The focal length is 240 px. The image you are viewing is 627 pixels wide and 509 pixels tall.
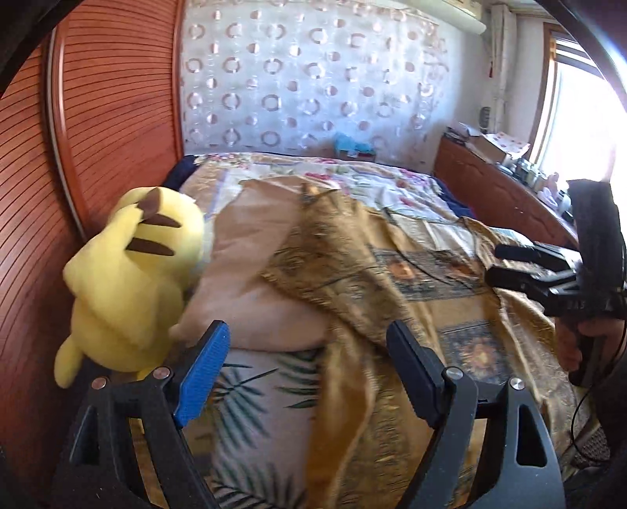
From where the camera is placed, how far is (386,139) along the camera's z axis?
1.736 metres

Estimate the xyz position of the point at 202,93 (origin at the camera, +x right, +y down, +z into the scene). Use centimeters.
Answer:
(-78.5, -128.9, 137.1)

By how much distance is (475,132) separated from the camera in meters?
1.407

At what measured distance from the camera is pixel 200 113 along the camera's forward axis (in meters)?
1.476

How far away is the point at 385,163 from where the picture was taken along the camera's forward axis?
1.878 meters

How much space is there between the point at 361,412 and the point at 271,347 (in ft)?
0.286

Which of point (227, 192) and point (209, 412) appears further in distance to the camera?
point (227, 192)

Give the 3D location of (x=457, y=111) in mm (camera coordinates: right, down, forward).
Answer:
(1342, -1367, 1529)

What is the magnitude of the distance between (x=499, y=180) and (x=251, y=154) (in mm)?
1619

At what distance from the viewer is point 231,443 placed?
0.427ft

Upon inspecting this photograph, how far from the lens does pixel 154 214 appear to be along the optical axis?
0.357m

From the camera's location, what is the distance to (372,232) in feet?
1.052

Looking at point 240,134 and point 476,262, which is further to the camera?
point 240,134

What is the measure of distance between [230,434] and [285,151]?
193.5 cm

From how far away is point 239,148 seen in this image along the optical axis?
1714mm

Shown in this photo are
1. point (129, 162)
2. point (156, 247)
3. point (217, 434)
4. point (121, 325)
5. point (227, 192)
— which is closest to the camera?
point (217, 434)

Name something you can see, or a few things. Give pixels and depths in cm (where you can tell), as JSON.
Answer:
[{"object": "bed", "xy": [353, 176], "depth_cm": 110.2}, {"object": "golden patterned garment", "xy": [392, 282]}, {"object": "pink pillow", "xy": [251, 298], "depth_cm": 19.9}, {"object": "yellow plush toy", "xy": [133, 282], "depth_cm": 27.3}]

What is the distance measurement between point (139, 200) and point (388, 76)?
192.4 centimetres
